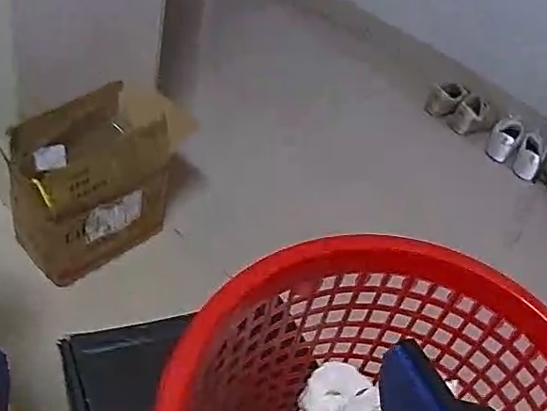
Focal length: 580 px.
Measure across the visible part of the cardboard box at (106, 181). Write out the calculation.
Actual size ≈ 29.7 cm
Edge pixels: (62, 105), (141, 241)
Apparent size = √((141 − 62)² + (241 − 105)²) = 157 px
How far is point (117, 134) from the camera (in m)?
0.97
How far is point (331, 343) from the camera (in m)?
0.29
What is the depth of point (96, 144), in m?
0.97
